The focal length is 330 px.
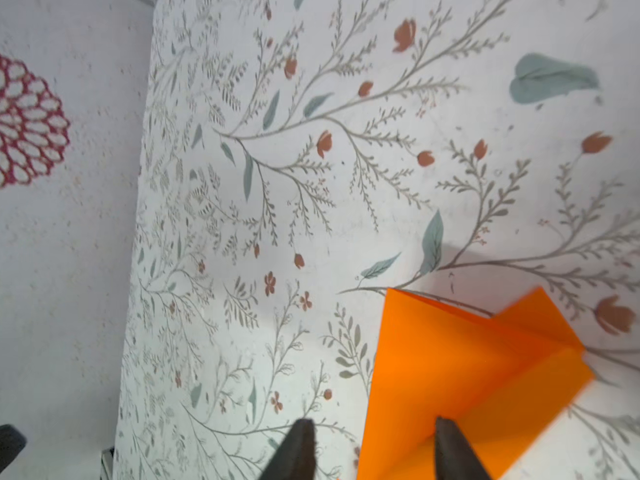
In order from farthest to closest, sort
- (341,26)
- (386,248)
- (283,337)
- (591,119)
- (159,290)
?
1. (159,290)
2. (283,337)
3. (341,26)
4. (386,248)
5. (591,119)

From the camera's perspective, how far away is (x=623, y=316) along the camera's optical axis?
0.090 m

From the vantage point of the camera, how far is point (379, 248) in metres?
0.173

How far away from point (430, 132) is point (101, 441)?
2.432 ft

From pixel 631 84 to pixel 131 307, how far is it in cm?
61.0

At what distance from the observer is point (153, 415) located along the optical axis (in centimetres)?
44.0

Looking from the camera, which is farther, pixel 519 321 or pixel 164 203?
pixel 164 203

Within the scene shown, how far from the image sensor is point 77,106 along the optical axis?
0.571 m

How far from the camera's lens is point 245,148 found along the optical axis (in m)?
0.298

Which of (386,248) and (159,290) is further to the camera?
(159,290)

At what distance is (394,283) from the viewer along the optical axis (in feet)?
0.537

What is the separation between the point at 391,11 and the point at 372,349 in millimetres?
171

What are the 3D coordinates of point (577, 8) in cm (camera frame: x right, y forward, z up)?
(9.4, 10.7, 7.9)

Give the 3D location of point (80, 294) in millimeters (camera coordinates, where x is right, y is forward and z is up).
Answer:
(-372, 596, -83)

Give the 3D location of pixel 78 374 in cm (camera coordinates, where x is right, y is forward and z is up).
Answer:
(-38.3, 60.4, -20.7)

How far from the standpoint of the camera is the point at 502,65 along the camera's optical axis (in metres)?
0.127

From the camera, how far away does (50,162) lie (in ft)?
1.836

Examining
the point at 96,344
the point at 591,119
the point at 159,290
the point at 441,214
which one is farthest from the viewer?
the point at 96,344

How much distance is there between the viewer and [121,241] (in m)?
0.619

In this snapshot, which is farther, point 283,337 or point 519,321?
point 283,337

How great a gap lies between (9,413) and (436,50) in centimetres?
72.6

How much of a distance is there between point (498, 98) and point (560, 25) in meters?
0.030
